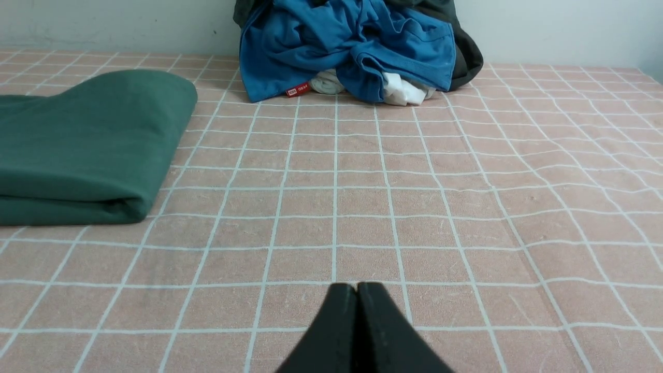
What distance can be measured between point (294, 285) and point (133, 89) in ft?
0.939

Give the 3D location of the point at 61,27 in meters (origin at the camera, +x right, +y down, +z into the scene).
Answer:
(-0.417, -0.249, 0.701)

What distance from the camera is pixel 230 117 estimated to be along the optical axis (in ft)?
1.799

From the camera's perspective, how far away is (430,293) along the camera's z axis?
1.081ft

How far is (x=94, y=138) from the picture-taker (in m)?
0.428

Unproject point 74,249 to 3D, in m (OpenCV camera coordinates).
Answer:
(-0.198, 0.041, 0.351)

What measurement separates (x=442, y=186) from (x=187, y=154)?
0.255 metres

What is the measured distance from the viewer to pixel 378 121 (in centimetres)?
55.5

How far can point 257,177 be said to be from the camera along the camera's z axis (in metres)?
0.444

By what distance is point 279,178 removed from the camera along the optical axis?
1.457ft

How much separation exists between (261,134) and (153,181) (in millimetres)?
152

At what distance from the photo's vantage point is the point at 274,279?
0.333m

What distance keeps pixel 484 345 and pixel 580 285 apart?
0.101 metres

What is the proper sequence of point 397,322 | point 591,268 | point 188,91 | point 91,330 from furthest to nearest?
point 188,91 → point 591,268 → point 91,330 → point 397,322

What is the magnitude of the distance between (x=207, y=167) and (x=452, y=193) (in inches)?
9.24

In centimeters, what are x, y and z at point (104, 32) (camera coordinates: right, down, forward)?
(-35.4, -24.4, 70.7)

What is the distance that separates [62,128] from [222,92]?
0.209 meters

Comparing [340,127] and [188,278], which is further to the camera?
[340,127]

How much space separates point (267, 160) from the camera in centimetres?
47.1

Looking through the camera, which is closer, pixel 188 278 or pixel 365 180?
pixel 188 278

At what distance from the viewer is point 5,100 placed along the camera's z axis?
1.771ft

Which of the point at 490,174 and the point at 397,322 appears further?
the point at 490,174

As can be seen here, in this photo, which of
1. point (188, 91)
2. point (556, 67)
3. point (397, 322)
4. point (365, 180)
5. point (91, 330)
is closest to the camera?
point (397, 322)
